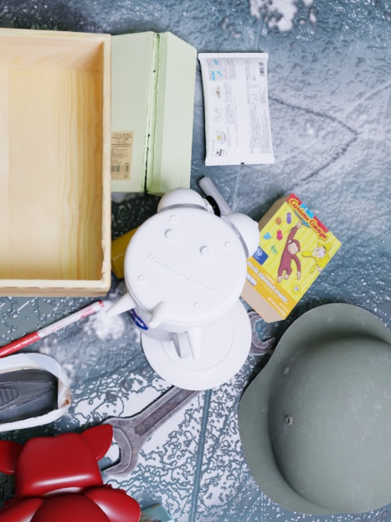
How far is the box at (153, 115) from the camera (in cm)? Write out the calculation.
Opposite edges: (154, 32), (152, 194)
True span across the view ≈ 19.1 cm
Span in pixels = √((154 - 152)² + (194 - 32)²) = 162 px
Focal length ≈ 770 px
Distance from the camera = focal length · true span / span in pixels = 770 · 19.1 / 162 = 90.8 cm
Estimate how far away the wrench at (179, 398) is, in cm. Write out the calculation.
Opposite edges: (102, 471), (256, 334)
True span across the view ≈ 25.1 cm
Span in pixels = √((256 - 102)² + (471 - 334)²) = 206 px
Distance from the camera = focal length · true span / span in pixels = 770 · 25.1 / 206 = 93.8 cm
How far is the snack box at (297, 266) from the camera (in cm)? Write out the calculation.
Opposite edges: (315, 214), (248, 304)
True span across the view ≈ 13.4 cm
Span in pixels = √((315 - 248)² + (304 - 214)²) = 112 px
Distance from the camera = focal length · true span / span in pixels = 770 · 13.4 / 112 = 92.1 cm
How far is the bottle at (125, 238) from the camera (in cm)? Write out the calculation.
Opposite edges: (112, 272), (211, 196)
True span across the view ≈ 14.7 cm
Span in pixels = √((211 - 112)² + (272 - 196)²) = 125 px
Distance from the camera = focal length · true span / span in pixels = 770 · 14.7 / 125 = 90.6 cm
